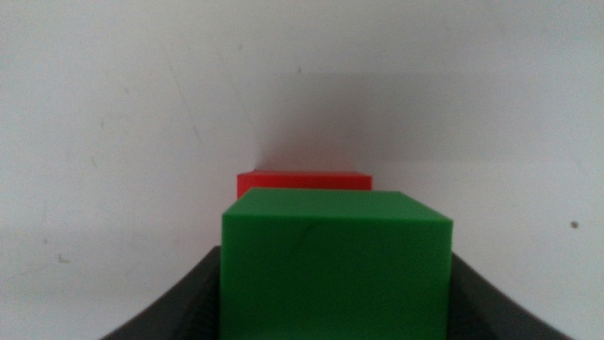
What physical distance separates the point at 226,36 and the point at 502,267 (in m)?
0.171

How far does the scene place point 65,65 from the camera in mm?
199

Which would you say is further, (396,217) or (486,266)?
(486,266)

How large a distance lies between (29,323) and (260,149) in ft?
0.457

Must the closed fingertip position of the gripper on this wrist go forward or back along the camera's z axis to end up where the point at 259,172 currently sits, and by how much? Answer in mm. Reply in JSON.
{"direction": "forward", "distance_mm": 80}

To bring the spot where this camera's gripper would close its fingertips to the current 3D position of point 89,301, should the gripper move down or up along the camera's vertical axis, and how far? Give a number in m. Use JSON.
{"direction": "down", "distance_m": 0.032}

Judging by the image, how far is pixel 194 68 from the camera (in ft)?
0.655

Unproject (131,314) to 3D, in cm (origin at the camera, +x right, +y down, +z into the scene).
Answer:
(-8.2, 7.0, 20.6)

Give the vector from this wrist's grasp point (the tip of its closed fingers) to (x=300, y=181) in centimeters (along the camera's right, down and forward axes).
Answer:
(-0.7, -2.6, 7.4)

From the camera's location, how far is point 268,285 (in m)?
0.101

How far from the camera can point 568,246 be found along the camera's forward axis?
8.17 inches

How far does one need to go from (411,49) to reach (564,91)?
0.075 m

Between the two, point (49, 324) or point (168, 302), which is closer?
point (168, 302)

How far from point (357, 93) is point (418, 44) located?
3.7 cm

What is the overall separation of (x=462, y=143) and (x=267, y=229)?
0.445 feet

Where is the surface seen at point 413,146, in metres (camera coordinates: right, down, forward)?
(0.053, -0.011, 0.204)

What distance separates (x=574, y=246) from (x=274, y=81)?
165 millimetres

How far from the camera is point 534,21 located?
20.1 centimetres

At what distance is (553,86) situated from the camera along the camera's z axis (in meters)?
0.203

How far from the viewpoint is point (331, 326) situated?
102mm

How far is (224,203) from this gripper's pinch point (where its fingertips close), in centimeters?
9.7

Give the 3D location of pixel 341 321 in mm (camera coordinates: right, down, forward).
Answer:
(9, 36, 102)

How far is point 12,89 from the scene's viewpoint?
0.654 feet

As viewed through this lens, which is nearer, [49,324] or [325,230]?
[325,230]

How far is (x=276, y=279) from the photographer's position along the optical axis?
101mm
